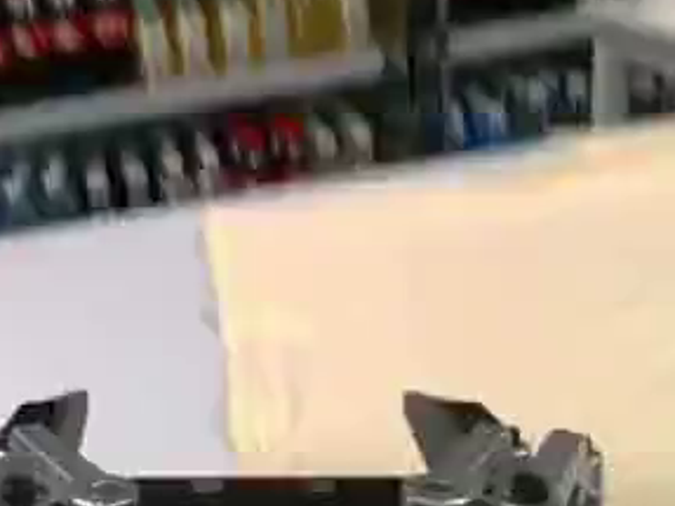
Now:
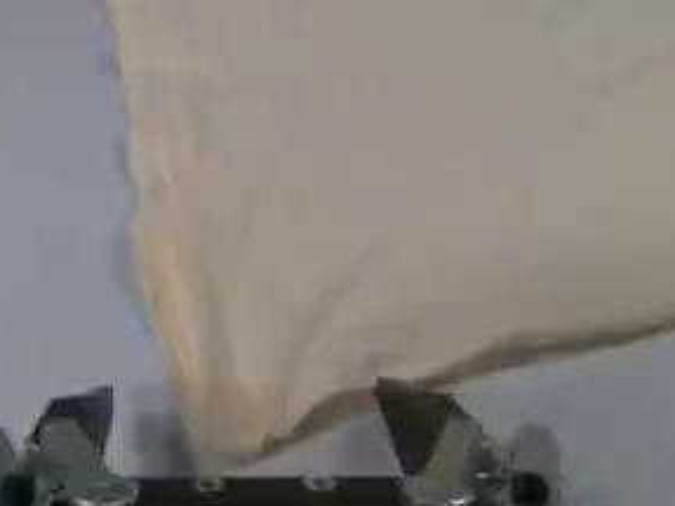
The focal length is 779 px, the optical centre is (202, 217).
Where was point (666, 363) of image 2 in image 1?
out of view
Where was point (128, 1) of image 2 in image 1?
[228, 258]
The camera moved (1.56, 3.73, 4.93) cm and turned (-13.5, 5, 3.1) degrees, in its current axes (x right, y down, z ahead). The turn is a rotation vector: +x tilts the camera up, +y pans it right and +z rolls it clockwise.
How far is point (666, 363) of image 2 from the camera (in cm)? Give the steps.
In image 1: out of view, so can't triangulate
Depth by eye ≈ 23.2 cm
